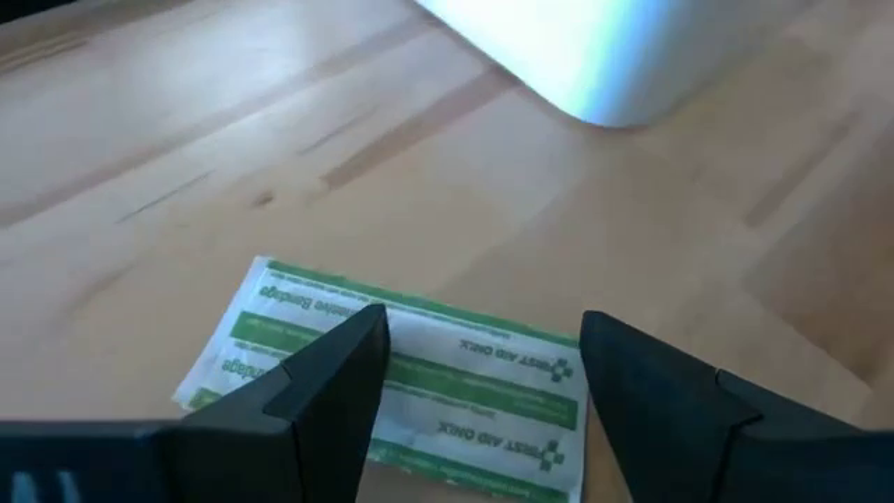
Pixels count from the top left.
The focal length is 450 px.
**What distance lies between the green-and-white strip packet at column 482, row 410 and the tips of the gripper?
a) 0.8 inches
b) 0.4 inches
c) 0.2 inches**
a

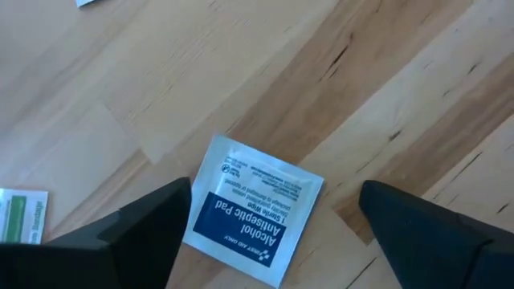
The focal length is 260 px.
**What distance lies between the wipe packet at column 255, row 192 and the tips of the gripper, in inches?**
0.5 inches

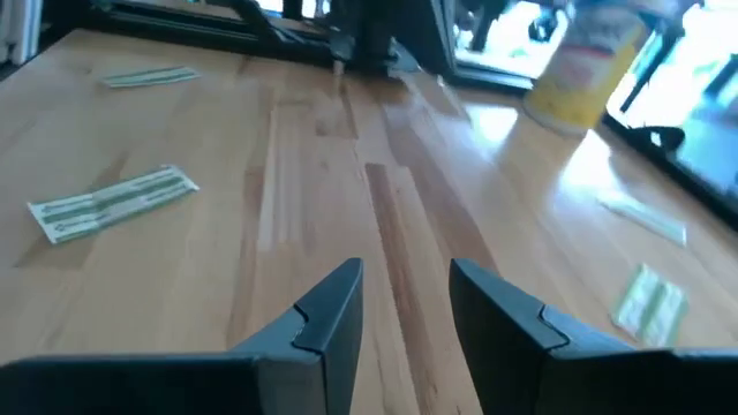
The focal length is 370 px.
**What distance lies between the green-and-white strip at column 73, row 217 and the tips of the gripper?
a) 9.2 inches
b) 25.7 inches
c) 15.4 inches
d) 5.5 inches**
a

